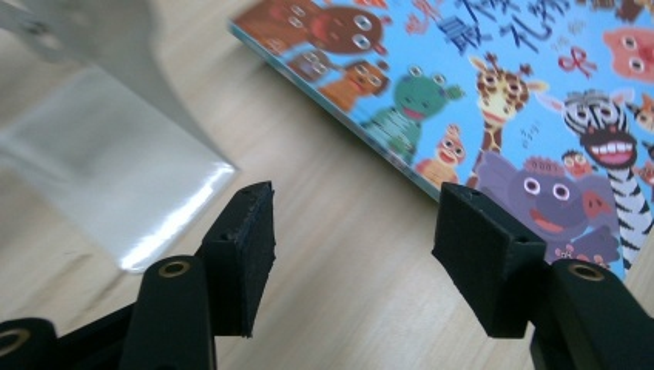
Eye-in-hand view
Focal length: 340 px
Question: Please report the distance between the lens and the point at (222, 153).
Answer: 21.5 cm

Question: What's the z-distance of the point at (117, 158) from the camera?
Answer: 21.0 cm

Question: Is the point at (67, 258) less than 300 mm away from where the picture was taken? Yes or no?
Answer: Yes

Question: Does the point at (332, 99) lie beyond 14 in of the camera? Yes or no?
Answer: No

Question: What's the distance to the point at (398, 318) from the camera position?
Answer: 18.6 cm

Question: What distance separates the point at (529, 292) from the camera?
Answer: 7.2 cm

